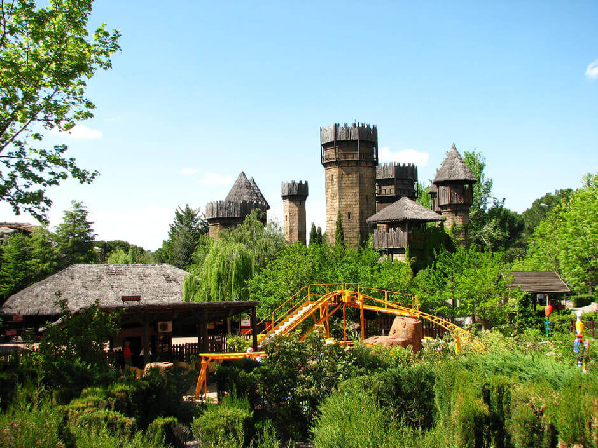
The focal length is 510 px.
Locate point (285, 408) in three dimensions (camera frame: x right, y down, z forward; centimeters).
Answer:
(-29, 391, 1068)

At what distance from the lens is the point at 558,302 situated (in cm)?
3309

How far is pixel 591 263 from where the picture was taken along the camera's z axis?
3147 centimetres

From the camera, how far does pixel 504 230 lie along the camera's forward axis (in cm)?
6391

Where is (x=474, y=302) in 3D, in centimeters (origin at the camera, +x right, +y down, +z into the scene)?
(812, 364, 2336)

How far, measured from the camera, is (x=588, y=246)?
31.6 m

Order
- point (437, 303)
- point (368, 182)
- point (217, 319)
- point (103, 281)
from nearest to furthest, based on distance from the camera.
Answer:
1. point (217, 319)
2. point (437, 303)
3. point (103, 281)
4. point (368, 182)

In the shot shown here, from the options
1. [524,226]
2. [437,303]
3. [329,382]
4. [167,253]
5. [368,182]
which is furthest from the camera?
[524,226]

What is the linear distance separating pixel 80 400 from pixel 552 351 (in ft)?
39.6

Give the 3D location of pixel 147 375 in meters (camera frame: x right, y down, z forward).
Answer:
(-3.24, 3.26, 10.84)

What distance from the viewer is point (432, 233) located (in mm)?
35781

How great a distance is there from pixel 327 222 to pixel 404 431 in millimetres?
34143

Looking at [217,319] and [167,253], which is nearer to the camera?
[217,319]

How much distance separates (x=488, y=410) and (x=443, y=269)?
1906cm

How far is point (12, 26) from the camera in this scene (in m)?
12.4

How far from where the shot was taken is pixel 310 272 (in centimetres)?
2572

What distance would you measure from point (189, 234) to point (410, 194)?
23.0m

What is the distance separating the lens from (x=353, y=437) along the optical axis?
8.06 metres

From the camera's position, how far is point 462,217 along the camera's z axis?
4234 centimetres

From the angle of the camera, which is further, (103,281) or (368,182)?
(368,182)

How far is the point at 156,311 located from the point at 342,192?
28.4m

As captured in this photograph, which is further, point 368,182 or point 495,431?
point 368,182

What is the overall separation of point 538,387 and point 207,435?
19.0 ft
